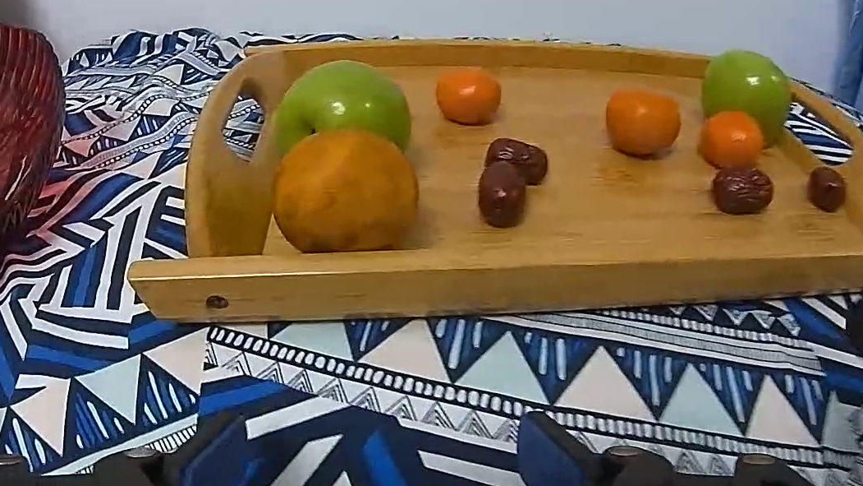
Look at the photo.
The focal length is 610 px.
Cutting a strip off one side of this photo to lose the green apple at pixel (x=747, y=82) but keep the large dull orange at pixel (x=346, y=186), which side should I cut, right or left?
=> Right
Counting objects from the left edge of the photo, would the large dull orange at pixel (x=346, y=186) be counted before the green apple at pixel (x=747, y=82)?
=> Yes
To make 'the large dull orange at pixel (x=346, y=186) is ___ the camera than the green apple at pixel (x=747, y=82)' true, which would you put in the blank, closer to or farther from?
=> Closer to
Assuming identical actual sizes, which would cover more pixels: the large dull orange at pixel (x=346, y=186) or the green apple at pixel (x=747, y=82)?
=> The large dull orange
